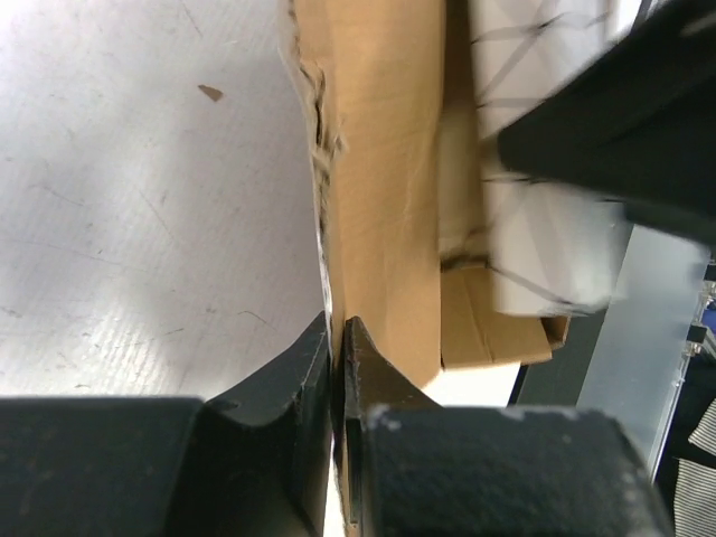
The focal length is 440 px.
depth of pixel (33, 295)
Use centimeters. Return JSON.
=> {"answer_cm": 18}
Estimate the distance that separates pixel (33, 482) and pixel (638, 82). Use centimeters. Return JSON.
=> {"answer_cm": 15}
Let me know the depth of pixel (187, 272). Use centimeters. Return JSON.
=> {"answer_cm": 21}
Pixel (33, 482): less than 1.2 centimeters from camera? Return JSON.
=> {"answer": false}
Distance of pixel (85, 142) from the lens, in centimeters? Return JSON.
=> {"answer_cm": 18}
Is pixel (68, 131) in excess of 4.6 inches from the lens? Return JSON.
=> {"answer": true}
